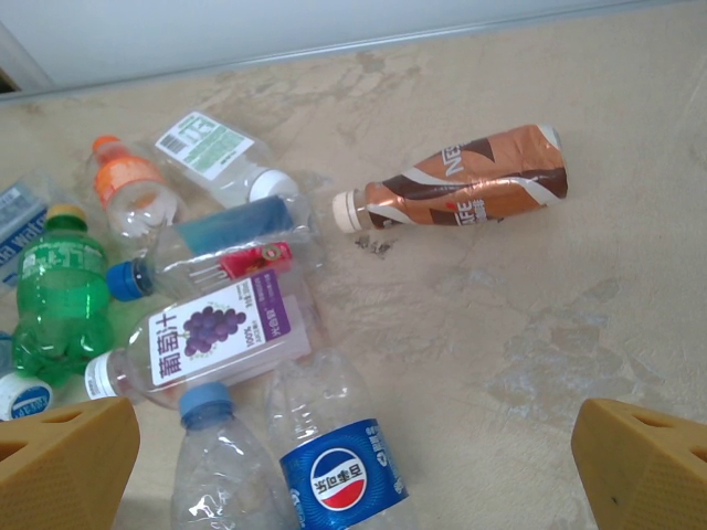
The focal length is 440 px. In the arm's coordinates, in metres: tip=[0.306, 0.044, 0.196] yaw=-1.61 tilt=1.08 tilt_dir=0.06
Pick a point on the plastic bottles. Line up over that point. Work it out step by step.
Plastic bottles: pixel (210, 331)
Where the gripper would land: (410, 499)
Gap right in the picture ≈ -0.122 m
Gap up in the picture ≈ 0.098 m
Picture right, in the arm's axes = (cos(yaw), sin(yaw)) = (cos(-1.61), sin(-1.61)) = (-0.039, -0.999)
Picture up, in the arm's axes = (-sin(yaw), cos(yaw)) = (0.999, -0.039)
Move = gap right · picture right + gap up · picture up = -0.122 · (-0.039, -0.999) + 0.098 · (0.999, -0.039) = (0.103, 0.118) m
Goal = tip + move = (0.306, 0.044) + (0.103, 0.118) = (0.409, 0.162) m
Distance to move = √(0.103² + 0.118²) = 0.157 m
Already lined up (within 0.02 m)? 0.157 ≥ 0.02, so no
